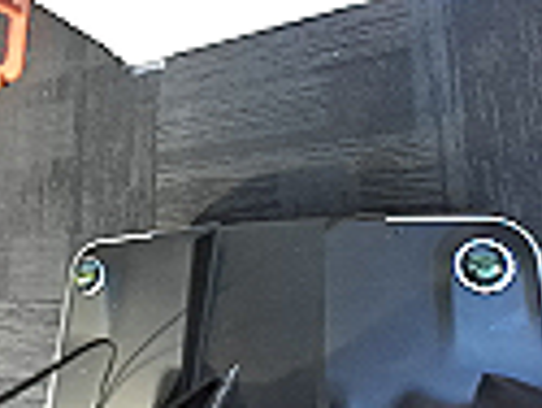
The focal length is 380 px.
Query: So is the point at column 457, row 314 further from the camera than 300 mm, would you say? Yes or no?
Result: yes
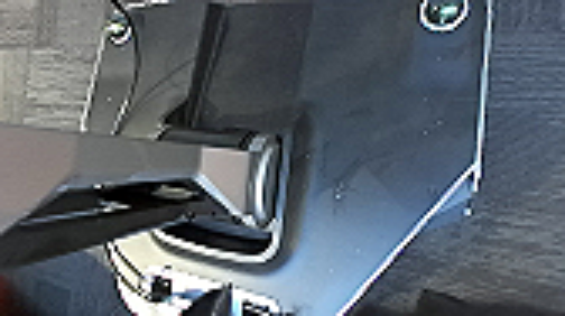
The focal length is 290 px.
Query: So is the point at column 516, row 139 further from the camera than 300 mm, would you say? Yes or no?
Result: yes
